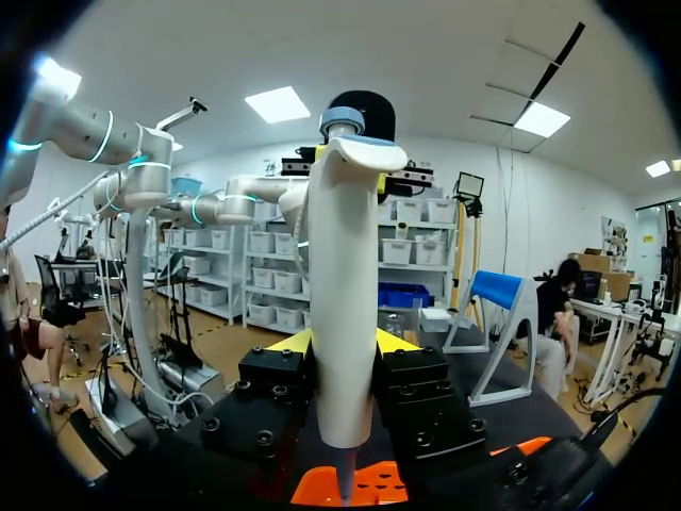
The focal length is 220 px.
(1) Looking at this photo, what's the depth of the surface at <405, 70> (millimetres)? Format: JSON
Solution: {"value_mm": 1452}
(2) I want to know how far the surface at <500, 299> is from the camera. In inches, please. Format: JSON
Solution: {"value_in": 15.4}
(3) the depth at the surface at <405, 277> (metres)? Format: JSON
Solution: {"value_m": 2.650}
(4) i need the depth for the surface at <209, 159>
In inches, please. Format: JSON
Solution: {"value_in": 133.4}
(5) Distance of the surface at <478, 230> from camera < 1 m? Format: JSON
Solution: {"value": false}
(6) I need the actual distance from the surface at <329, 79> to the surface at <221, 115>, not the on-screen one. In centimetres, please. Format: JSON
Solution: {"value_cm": 149.8}
